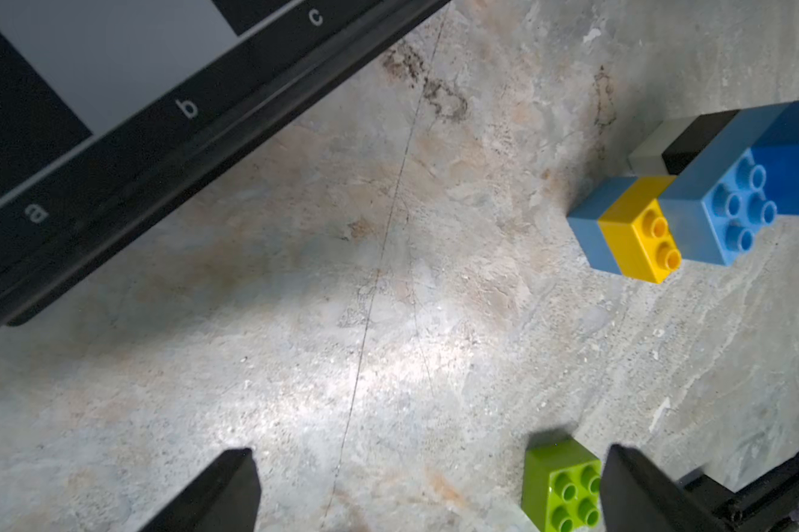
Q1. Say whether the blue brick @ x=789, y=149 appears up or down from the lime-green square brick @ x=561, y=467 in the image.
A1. Up

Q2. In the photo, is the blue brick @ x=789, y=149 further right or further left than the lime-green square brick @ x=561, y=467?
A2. Right

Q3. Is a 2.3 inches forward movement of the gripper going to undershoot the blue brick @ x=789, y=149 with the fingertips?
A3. Yes

